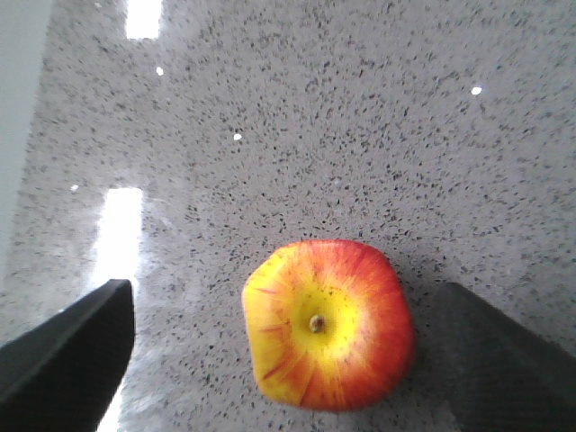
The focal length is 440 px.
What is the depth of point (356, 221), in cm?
23.2
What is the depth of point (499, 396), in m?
0.083
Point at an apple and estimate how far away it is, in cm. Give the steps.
Pixel: (330, 328)
Opposite edges: (315, 239), (343, 409)
Size in the image = √((343 − 315)² + (409 − 239)²) = 172 px
Actual size ≈ 6.1 cm
Depth = focal length × actual size / size in the image = 440 × 6.1 / 172 = 15.6 cm
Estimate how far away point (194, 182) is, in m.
0.250
